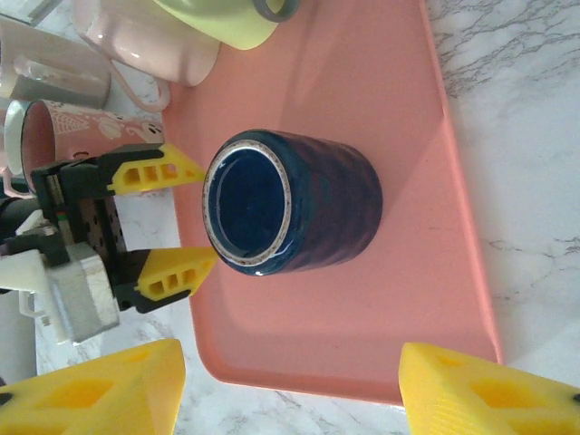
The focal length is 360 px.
<question>What is the two-direction offset between the gripper axis and the dark blue mug? (in centimeters)</question>
<answer>right by 0.0 cm, then up by 0.7 cm</answer>
<question>Would moving the gripper 9 cm in its pointing direction leave it still before the pink tray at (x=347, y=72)? Yes or no?</question>
<answer>yes</answer>
<question>How far must you still advance to be level with the dark blue mug? (in centimeters)</question>
<answer>9.5 cm</answer>
